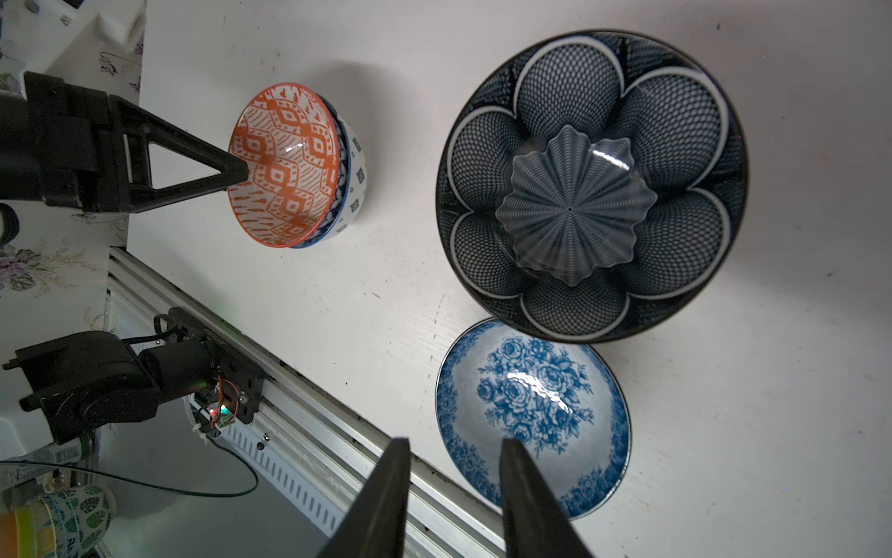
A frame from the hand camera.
Am I, at my fingertips, closer than 100 millimetres to the blue-white floral bowl at 525,388? Answer yes or no. No.
